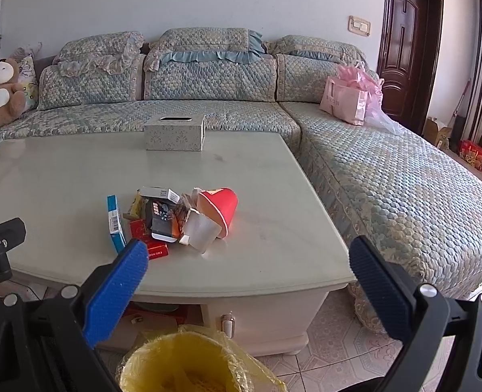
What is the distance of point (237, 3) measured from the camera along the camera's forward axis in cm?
154.2

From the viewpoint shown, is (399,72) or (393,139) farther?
(399,72)

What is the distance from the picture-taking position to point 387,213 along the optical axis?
0.635 m

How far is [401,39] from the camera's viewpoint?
1.969 m

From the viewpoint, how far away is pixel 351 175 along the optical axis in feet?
2.710

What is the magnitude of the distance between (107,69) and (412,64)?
126.63 inches

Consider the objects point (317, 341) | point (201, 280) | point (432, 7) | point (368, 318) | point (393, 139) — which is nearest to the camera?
point (201, 280)

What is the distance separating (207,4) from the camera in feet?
4.992

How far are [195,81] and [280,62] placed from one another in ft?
2.036

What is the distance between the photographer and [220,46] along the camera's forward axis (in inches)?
59.38

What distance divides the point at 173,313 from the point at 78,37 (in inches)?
88.38

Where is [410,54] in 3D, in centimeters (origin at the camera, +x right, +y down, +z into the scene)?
(204.1, -164.2, 207.8)

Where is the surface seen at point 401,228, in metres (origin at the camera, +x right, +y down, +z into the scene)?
(0.437, 0.101, 0.575)

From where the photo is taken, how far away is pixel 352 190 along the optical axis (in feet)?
2.560

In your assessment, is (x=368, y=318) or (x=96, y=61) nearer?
(x=368, y=318)

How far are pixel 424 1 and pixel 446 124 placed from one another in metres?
1.690

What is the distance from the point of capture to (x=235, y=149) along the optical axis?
2.608ft
